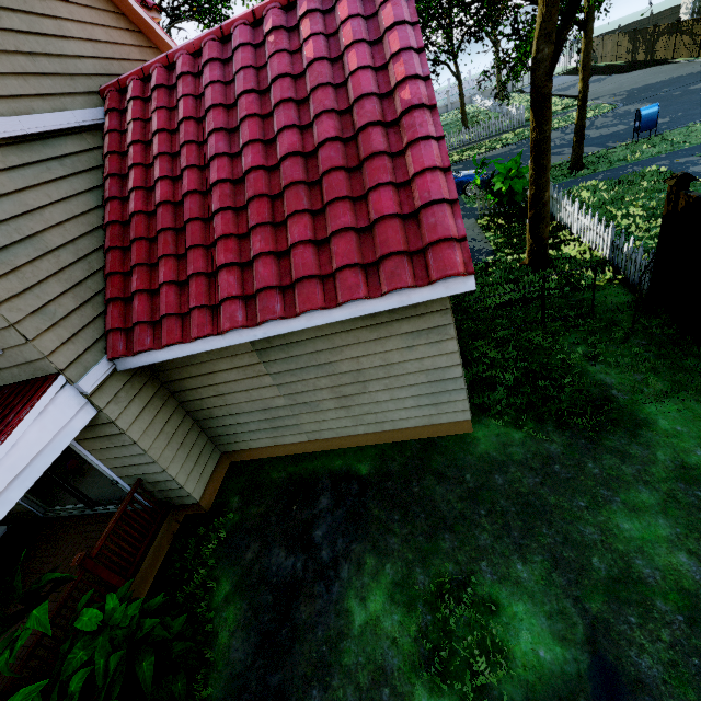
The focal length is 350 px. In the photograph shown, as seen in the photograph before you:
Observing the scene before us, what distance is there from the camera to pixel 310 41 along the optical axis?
4.80 m

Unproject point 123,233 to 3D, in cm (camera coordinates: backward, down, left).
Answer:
(-548, -182, 355)

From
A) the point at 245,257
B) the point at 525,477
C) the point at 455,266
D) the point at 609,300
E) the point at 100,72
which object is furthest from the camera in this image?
the point at 609,300

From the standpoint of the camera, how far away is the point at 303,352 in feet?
17.7

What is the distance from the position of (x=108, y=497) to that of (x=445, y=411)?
7040mm

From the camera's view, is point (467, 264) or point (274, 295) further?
point (274, 295)

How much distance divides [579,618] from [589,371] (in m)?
3.96

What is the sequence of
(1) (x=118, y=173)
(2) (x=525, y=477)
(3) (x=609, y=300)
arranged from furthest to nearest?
(3) (x=609, y=300) > (1) (x=118, y=173) > (2) (x=525, y=477)

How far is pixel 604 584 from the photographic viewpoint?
13.1ft

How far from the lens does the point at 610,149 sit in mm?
15523

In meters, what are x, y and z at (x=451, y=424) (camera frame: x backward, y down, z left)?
(-6.08, 1.28, -1.76)

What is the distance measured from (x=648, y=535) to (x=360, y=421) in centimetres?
405

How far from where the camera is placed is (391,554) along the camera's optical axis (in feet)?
16.4

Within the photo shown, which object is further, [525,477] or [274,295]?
[525,477]

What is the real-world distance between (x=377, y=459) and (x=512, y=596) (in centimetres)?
277

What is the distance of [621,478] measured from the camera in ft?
15.5

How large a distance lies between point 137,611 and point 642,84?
35.1 metres

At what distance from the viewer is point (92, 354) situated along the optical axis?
5.05m

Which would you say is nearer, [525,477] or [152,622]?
[152,622]

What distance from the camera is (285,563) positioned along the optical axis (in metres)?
5.38

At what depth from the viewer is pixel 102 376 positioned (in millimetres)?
5070

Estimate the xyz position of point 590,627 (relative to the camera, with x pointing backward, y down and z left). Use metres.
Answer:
(-3.75, 2.96, -2.57)

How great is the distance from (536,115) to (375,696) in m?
9.96
